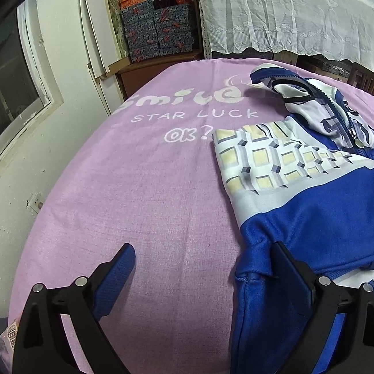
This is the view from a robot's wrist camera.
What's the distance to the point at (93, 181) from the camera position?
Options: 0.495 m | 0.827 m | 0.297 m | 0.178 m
0.178 m
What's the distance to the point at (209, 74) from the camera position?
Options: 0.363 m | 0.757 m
0.363 m
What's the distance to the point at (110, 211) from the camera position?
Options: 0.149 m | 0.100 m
0.149 m
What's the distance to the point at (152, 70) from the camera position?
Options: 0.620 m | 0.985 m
0.985 m
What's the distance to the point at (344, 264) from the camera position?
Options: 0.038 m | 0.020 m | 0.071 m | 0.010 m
0.071 m
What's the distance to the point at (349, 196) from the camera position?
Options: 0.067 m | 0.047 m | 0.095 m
0.095 m
